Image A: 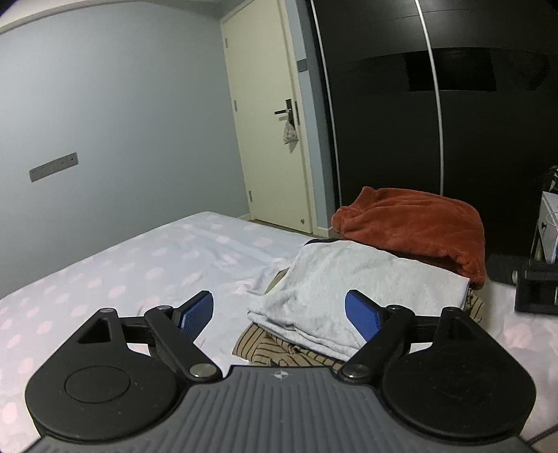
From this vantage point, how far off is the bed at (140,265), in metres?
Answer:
0.816
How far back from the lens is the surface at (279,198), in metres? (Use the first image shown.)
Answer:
1.849
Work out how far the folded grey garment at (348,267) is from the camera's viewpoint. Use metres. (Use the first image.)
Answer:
0.396
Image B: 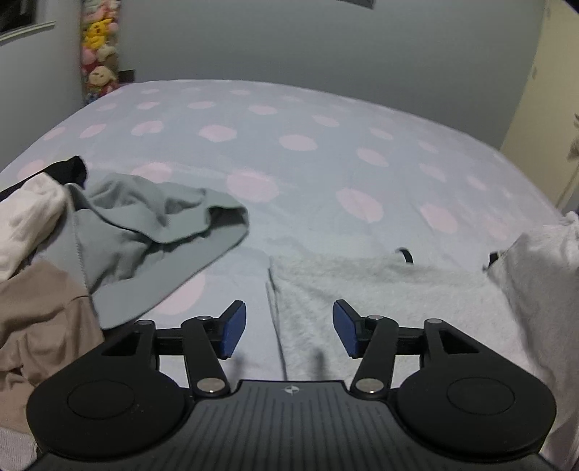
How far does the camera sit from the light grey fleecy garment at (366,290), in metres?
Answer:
0.242
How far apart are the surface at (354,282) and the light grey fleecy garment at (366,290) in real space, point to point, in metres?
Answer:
0.013
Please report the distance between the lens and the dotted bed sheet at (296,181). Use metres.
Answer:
0.353
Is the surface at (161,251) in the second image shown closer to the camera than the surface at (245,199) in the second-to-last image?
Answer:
Yes
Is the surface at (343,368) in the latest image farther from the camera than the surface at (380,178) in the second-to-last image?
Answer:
No
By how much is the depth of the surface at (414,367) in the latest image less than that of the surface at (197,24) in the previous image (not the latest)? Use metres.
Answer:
1.245
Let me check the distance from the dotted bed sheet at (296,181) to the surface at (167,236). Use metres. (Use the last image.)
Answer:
0.187
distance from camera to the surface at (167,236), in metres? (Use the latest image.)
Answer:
0.232
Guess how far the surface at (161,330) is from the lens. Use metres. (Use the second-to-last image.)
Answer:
0.081
